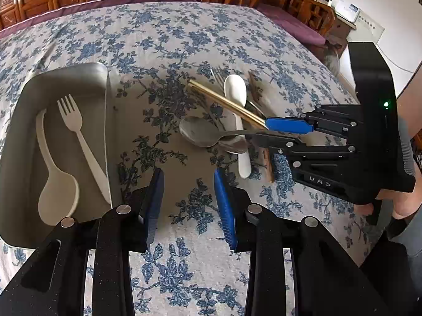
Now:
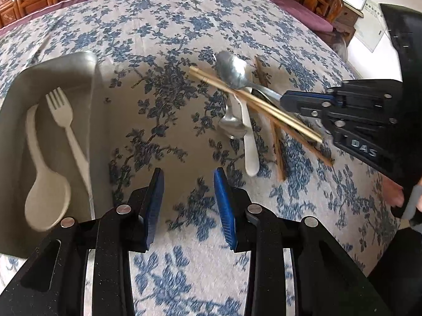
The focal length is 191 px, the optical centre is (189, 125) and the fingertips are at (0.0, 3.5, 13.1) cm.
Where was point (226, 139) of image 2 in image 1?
[221, 146]
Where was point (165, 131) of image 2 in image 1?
[168, 138]
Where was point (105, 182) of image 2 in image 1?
[116, 181]
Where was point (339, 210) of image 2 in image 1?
[324, 209]
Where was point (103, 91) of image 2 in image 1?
[111, 100]
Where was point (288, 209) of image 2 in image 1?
[276, 207]
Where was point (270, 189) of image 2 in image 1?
[261, 190]
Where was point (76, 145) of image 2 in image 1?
[86, 147]
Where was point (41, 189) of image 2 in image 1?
[52, 188]
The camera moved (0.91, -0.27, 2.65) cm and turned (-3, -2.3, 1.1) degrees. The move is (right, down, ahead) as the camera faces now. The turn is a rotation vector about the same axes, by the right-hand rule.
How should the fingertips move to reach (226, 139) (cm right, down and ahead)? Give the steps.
Match in image 1: (221, 146)
Lens distortion: small
Without the rotation = (221, 146) rotated by (3, 2.3, -1.1) degrees = (229, 135)
Shift in y = 135 - 139 = -4 px, too small to triangulate
Estimated depth: about 19.7 cm
Right of the camera = (x - centre x) * depth / focal length = (226 - 189) * 19.7 / 191 = 3.8 cm
Down from the camera = (y - centre y) * depth / focal length = (139 - 125) * 19.7 / 191 = 1.4 cm
From the fingertips = (right, down, depth) - fingertips = (3.8, 1.4, 19.7) - (0.0, 3.5, 13.1) = (3.8, -2.1, 6.6) cm
Would the fingertips close on that exact spot? no
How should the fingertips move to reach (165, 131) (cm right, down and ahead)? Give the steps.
Match in image 1: (168, 138)
Lens distortion: small
Without the rotation = (168, 138) rotated by (3, 2.3, -1.1) degrees = (176, 128)
Shift in x = 176 - 165 = 11 px
Pixels from centre = 176 - 189 = -13 px
Depth = (focal length * move right - pixels from centre * move ahead) / shift = (191 * 0.91 - (-13) * 2.65) / 11 = (173.81 - (-34.45)) / 11 = 208.26 / 11 = 18.9 cm
Right of the camera = (x - centre x) * depth / focal length = (165 - 189) * 18.9 / 191 = -2.4 cm
Down from the camera = (y - centre y) * depth / focal length = (131 - 125) * 18.9 / 191 = 0.6 cm
From the fingertips = (right, down, depth) - fingertips = (-2.4, 0.6, 18.9) - (0.0, 3.5, 13.1) = (-2.4, -2.9, 5.8) cm
Would the fingertips close on that exact spot? no
